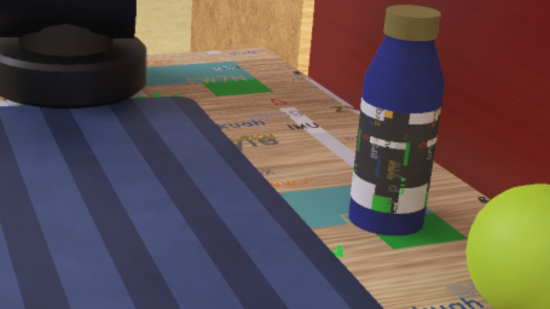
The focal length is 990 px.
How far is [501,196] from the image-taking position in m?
0.51

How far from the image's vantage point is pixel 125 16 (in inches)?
29.85

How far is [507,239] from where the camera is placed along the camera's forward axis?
1.589ft

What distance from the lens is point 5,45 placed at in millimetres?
785

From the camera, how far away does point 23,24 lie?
0.75 m

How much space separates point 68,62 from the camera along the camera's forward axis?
2.474 feet

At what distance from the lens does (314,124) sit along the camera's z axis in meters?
0.77

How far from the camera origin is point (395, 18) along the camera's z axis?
559 millimetres

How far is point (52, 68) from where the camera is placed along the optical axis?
2.443 feet

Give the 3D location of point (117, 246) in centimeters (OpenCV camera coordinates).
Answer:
(-8.8, 5.2, 55.4)
